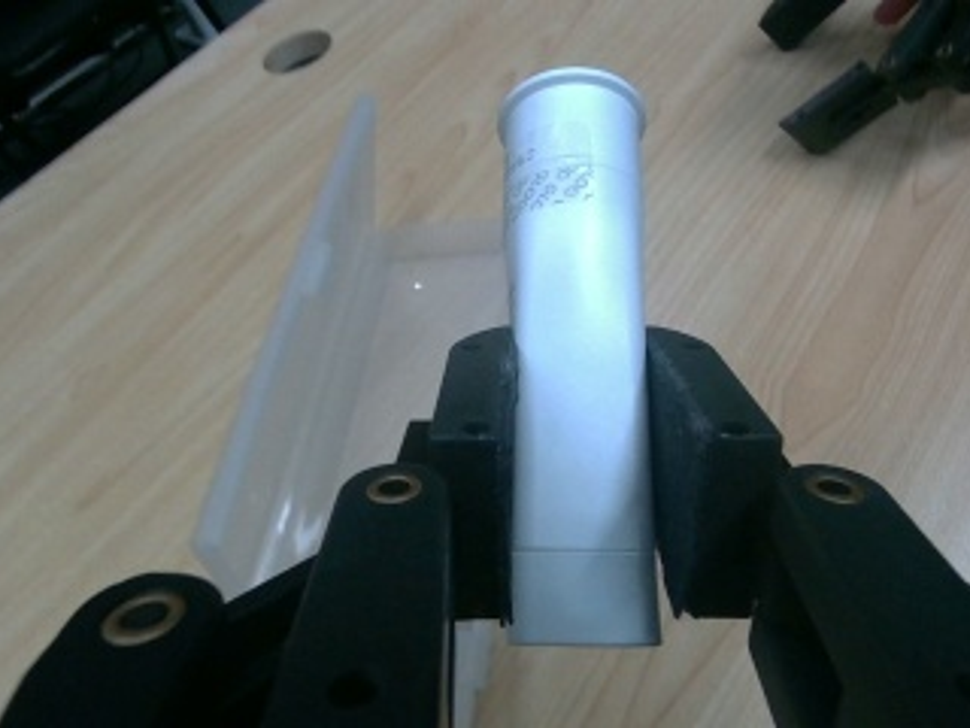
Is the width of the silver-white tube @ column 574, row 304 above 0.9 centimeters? Yep.
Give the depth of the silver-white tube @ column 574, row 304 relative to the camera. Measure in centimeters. 10.0 centimeters, roughly.
